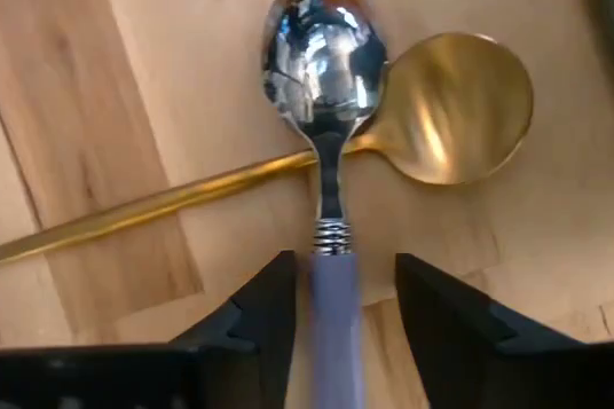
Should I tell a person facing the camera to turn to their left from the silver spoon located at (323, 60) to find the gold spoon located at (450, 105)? yes
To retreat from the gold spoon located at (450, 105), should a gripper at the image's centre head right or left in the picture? left
